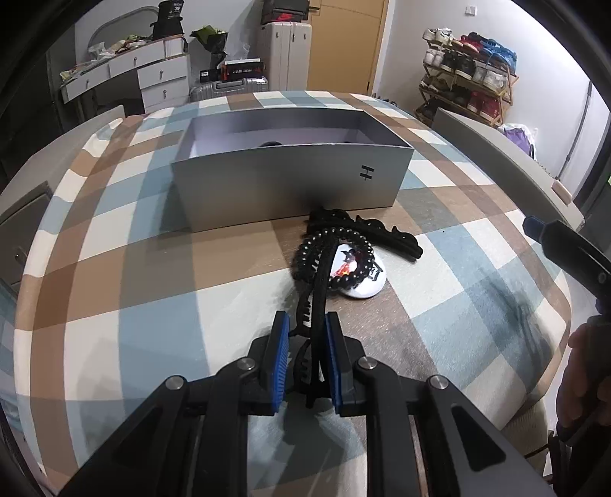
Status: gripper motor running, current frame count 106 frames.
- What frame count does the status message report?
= The status message reports 106 frames.
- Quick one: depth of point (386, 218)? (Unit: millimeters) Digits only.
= 200
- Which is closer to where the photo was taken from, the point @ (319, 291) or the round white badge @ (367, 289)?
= point @ (319, 291)
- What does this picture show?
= It shows a black gripper at a table with a checked cloth, where small black accessories lie near an open box.
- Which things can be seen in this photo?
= An open grey box, black toothed clip-like items, a black beaded loop, a round white badge, a checked tablecloth, a shoe rack and suitcases are in view.
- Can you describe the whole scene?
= A gripper reaches over a table covered in a brown, blue and white checked cloth, with an open grey box and a few small accessories on it. Chairs stand around the table, and a hand is visible at the right edge. Behind it are a white desk with drawers, suitcases, a tan door and a rack full of shoes.
